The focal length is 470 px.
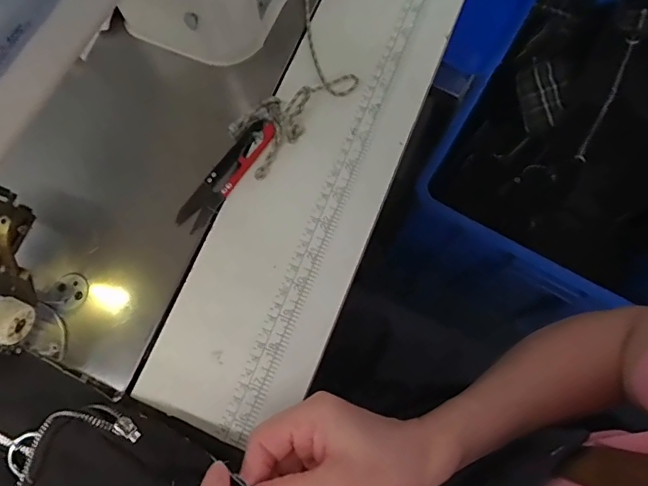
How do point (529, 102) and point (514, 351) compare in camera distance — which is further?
point (529, 102)

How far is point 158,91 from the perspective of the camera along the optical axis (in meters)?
0.451

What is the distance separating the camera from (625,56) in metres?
1.107

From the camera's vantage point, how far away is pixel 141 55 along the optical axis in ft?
1.394

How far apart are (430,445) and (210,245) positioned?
0.205 m

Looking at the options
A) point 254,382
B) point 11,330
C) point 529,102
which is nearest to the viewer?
point 11,330

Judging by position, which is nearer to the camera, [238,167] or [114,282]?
[238,167]

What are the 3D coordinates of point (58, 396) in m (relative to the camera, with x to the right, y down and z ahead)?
(-0.182, 0.105, 0.318)

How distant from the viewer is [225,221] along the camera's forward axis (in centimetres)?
35.9

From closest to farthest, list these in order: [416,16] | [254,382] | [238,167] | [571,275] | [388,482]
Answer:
[388,482] → [254,382] → [238,167] → [416,16] → [571,275]

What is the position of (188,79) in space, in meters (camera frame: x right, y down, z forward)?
(-0.131, -0.158, 0.453)

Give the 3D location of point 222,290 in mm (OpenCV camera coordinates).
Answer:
(-76, 35, 348)

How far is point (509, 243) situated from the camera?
2.364 ft

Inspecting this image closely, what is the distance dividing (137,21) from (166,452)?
1.087ft

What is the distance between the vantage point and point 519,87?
0.963 m

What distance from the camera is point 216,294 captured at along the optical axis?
0.347 metres

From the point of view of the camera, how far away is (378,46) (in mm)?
402

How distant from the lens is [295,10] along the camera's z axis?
0.408 meters

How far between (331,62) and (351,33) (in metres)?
0.033

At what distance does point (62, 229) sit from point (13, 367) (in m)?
0.118

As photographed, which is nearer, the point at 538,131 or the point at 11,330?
the point at 11,330

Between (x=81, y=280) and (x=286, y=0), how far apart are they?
287 mm

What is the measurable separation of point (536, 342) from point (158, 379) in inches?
10.92
